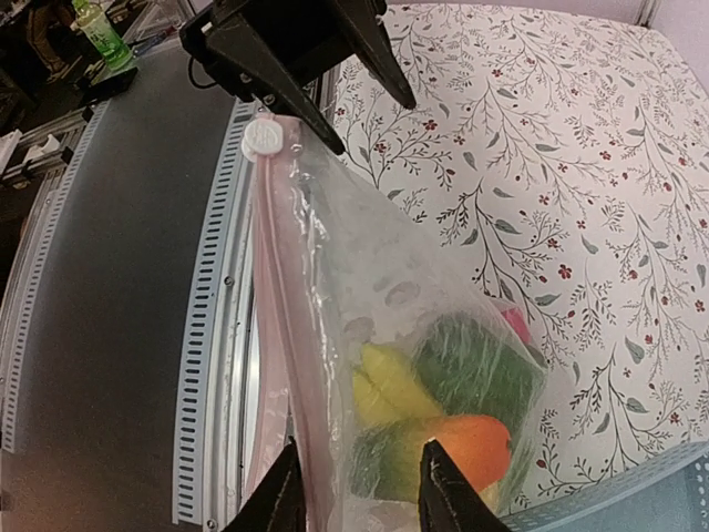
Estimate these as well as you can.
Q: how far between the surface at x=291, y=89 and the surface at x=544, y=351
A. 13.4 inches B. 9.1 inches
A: A
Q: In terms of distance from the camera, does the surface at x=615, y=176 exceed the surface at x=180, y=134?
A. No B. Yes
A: A
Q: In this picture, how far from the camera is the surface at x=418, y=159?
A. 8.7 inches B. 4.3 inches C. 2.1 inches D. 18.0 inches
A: D
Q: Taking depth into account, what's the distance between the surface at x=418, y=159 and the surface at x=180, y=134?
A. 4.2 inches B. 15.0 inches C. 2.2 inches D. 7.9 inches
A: B
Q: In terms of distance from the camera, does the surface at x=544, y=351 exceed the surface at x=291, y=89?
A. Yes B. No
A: A
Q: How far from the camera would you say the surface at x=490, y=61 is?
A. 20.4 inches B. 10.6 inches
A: A
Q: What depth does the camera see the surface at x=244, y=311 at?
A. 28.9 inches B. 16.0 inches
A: B
